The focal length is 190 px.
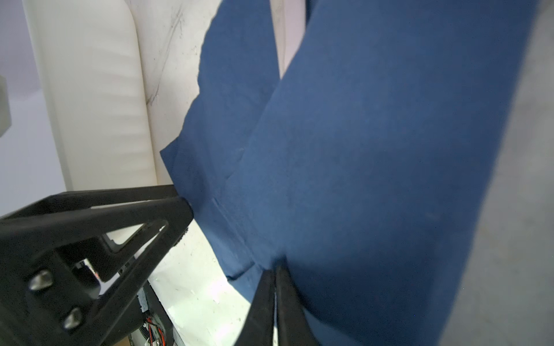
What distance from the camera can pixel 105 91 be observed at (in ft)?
0.527

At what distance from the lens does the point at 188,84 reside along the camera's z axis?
0.130 metres

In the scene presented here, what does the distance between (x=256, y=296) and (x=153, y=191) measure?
0.110 metres

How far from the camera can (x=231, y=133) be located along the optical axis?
92 millimetres

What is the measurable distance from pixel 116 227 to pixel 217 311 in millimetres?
108

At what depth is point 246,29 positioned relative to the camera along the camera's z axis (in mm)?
77

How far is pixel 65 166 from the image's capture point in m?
0.146

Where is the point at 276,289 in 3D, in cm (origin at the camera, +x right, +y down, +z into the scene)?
(0.1, 4.7, 7.9)

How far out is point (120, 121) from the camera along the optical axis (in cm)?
17.2

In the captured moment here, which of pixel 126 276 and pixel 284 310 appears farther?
pixel 126 276

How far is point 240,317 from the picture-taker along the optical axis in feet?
0.441

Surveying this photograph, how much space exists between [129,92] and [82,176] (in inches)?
3.02

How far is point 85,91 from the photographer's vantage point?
0.150 m

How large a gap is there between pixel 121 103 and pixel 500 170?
9.13 inches

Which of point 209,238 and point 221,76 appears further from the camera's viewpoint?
point 209,238

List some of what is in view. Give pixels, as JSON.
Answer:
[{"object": "napkin", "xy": [375, 150]}]

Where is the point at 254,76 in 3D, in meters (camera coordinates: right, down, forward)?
(-0.008, -0.034, 0.078)

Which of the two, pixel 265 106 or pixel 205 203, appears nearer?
pixel 265 106
